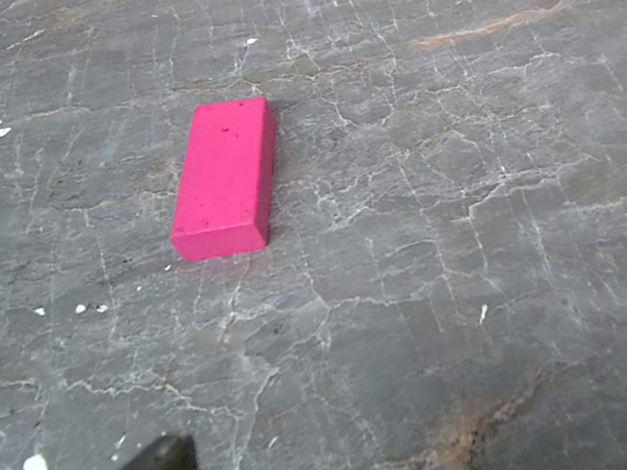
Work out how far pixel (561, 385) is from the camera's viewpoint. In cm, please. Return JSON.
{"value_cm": 17.7}
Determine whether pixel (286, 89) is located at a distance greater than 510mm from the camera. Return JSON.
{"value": false}
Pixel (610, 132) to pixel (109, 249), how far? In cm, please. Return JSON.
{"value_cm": 19.4}
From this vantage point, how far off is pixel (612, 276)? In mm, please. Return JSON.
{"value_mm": 188}
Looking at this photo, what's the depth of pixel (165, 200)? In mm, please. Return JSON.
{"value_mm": 257}
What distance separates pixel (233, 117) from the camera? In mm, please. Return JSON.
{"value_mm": 251}
